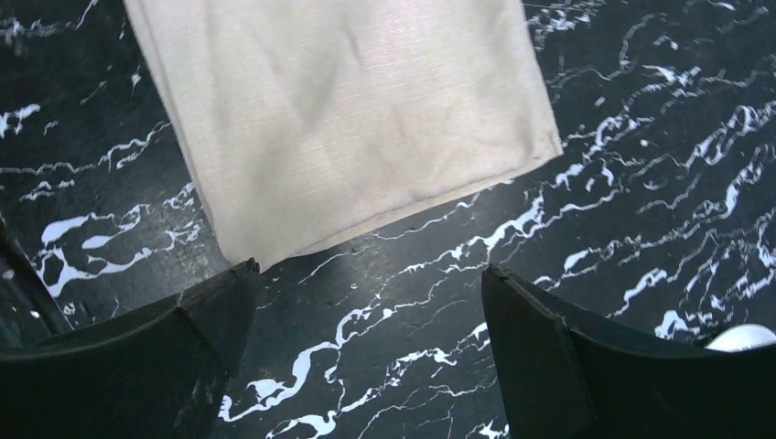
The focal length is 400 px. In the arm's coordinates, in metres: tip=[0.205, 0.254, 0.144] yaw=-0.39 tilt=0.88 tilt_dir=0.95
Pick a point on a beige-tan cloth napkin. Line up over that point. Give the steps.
Beige-tan cloth napkin: at (360, 109)
Going straight down, the gripper lands at: (326, 245)
Error right in the picture: about 0.022 m
Error up in the picture: about 0.091 m
Picture right, in the arm's axes = (cos(yaw), sin(yaw)) = (cos(-0.39), sin(-0.39)) = (0.925, -0.380)
Picture up, in the arm's axes = (-sin(yaw), cos(yaw)) = (0.380, 0.925)
Move = error right * picture right + error up * picture up = 0.022 * (0.925, -0.380) + 0.091 * (0.380, 0.925) = (0.055, 0.076) m
Target = tip + move = (0.205, 0.254) + (0.055, 0.076) = (0.260, 0.330) m
Length of the move = sqrt(0.055^2 + 0.076^2) = 0.094 m
Lined up before the move (within 0.02 m)? 0.094 >= 0.02, so no
